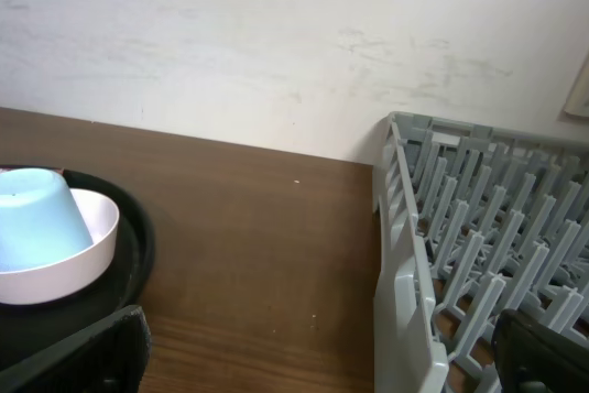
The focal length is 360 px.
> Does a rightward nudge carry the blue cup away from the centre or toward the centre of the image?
Toward the centre.
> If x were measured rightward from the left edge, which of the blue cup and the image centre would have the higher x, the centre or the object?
The centre.
